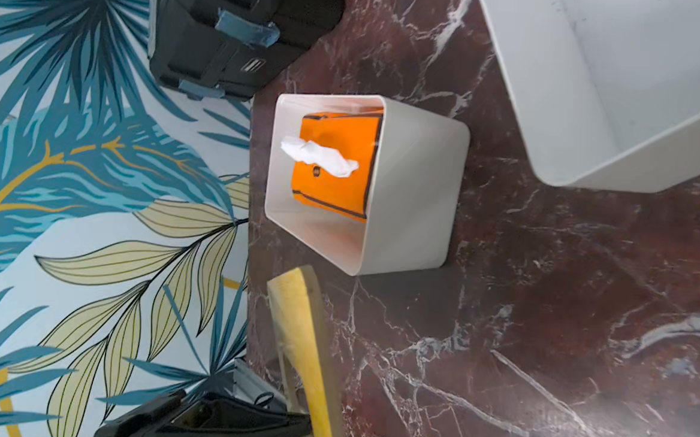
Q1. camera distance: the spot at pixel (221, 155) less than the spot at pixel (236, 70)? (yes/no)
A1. No.

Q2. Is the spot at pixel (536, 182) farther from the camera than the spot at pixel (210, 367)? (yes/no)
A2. No.

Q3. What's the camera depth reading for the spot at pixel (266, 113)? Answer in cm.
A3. 75.6 cm.

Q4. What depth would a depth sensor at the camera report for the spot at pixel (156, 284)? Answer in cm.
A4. 78.6 cm.

